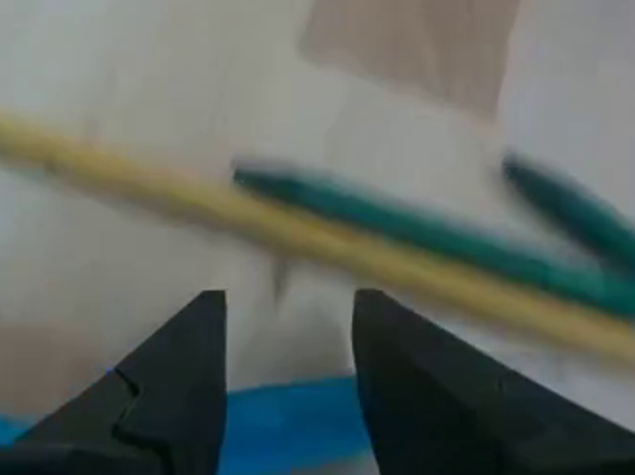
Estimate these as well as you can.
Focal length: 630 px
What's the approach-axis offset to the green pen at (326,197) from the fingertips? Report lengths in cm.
1.7 centimeters
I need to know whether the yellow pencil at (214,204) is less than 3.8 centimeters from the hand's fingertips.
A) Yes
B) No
A) Yes
